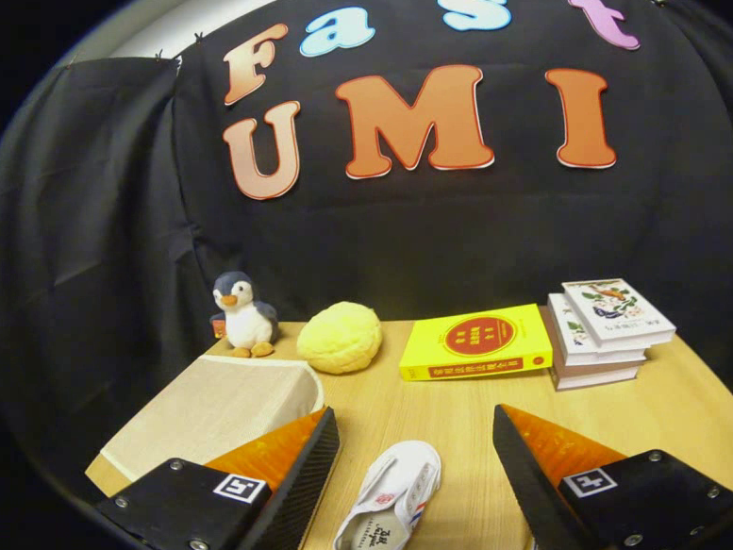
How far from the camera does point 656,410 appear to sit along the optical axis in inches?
10.32

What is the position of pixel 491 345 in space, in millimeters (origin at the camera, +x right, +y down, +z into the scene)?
(206, 136, 475)

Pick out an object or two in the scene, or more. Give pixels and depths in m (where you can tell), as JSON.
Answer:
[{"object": "plush penguin", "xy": [244, 314], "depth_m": 0.664}, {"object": "small white shoe", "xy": [389, 509]}, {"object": "wooden table", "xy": [459, 406], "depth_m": 0.423}, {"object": "storage box", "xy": [219, 410], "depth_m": 0.275}, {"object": "round yellow bun-shaped cushion", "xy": [340, 337], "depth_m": 0.534}, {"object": "yellow book", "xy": [475, 341], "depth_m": 0.501}]

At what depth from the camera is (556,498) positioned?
51 millimetres

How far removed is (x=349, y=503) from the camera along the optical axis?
10.81 inches

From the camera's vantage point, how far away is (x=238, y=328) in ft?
2.163

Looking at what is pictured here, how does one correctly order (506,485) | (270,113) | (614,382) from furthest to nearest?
(270,113) > (614,382) > (506,485)

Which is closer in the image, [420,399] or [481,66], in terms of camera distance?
[420,399]

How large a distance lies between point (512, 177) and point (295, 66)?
0.717m

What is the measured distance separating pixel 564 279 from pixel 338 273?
0.613 m

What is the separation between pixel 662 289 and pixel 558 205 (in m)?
0.429

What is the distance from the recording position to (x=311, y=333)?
549 mm

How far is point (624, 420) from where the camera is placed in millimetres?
280

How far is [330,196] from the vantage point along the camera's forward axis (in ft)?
2.629

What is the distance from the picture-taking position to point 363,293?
868 mm

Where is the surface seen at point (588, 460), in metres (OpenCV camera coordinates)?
(0.073, 0.074, 0.066)

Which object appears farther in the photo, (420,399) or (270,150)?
(270,150)

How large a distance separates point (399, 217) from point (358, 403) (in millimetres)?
509
